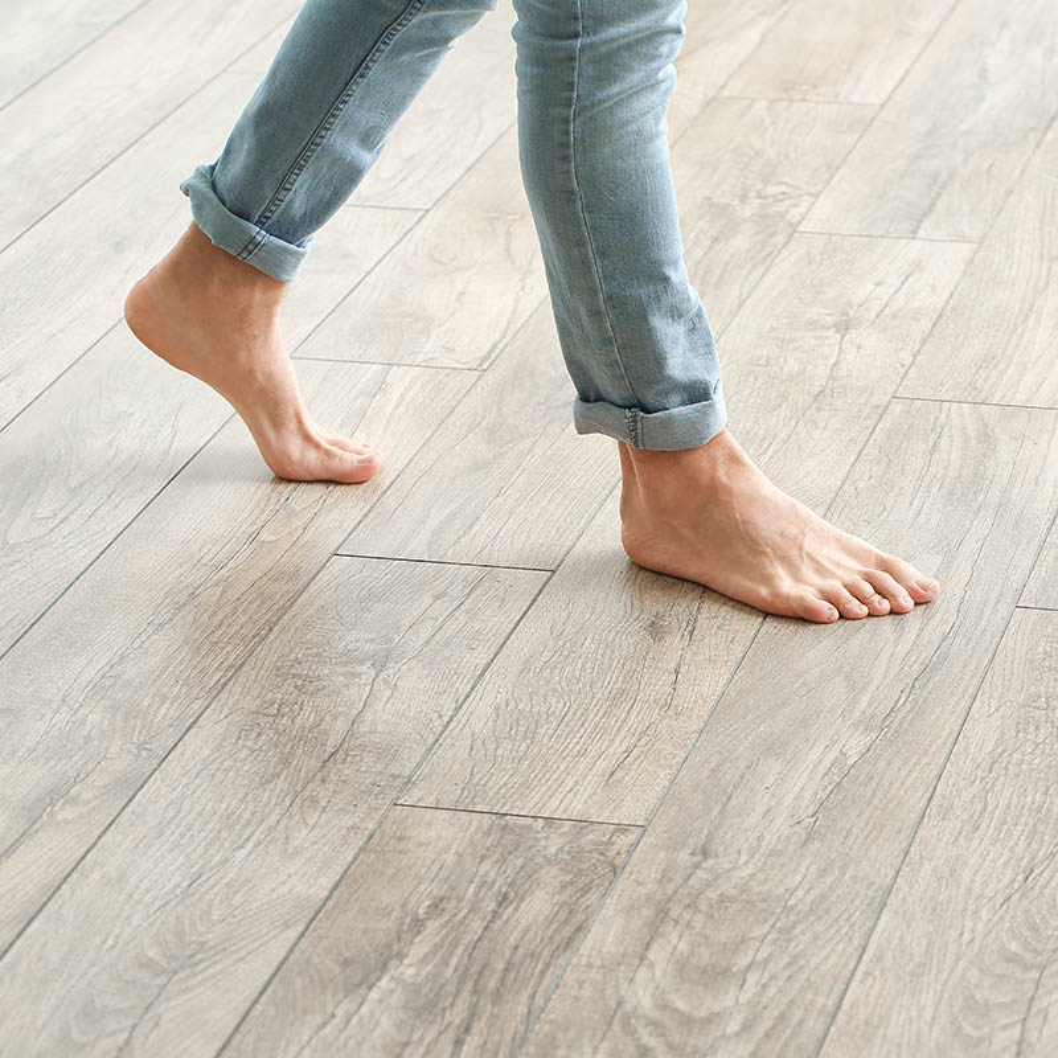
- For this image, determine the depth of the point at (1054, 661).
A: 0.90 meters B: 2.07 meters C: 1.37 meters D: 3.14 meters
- B
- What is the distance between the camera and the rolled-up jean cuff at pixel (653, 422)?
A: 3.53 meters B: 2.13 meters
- B
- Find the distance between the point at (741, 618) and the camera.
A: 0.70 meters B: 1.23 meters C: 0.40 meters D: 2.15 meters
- D
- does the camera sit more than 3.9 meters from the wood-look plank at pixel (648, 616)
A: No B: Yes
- A
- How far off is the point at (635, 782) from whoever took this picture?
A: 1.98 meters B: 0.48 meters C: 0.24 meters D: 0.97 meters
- A
